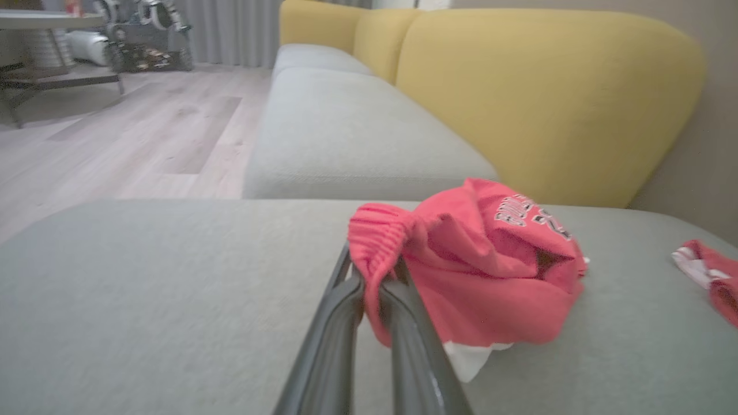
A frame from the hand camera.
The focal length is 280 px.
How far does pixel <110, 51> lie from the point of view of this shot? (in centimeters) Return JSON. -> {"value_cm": 213.9}
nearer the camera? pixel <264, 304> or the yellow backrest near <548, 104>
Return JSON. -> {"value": "pixel <264, 304>"}
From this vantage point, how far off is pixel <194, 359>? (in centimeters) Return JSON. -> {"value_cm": 18.4}
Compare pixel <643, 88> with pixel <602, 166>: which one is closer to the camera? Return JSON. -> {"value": "pixel <643, 88>"}
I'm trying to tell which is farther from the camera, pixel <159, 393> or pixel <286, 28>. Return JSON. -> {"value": "pixel <286, 28>"}
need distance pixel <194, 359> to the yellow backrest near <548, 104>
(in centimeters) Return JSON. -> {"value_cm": 70.8}
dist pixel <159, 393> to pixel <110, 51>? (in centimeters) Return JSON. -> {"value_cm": 314.3}
